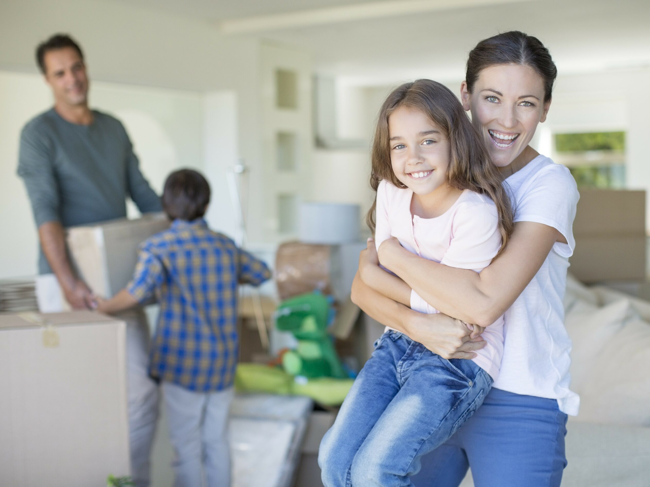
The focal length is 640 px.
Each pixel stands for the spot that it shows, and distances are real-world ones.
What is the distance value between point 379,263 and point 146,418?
1.49 meters

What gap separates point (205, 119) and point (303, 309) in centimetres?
377

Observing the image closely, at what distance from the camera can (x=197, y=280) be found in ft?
7.29

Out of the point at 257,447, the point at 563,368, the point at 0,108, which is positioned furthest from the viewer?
the point at 0,108

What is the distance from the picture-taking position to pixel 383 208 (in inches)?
45.4

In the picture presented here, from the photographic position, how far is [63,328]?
1450 millimetres

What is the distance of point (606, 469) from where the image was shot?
1.52 m

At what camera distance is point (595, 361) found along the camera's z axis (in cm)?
201

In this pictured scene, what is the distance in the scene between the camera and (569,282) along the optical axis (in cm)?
288

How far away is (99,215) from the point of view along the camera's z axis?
7.51 feet

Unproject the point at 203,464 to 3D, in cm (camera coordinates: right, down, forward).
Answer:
(-46, 83, 240)

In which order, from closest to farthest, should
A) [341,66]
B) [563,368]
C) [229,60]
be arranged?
[563,368] < [229,60] < [341,66]

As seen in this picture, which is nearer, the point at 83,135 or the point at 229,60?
the point at 83,135

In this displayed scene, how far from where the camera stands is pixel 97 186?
7.46 ft

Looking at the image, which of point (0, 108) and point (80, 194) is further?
point (0, 108)

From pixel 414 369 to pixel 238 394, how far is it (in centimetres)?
182

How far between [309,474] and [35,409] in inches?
53.0

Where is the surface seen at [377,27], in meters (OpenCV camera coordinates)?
(0.47, -1.94, 5.76)

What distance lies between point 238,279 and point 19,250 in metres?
3.26

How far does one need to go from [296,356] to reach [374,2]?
348 centimetres

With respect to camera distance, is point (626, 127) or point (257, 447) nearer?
point (257, 447)

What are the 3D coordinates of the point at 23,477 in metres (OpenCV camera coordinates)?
(-0.65, 0.51, 1.39)

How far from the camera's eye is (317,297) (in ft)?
9.09
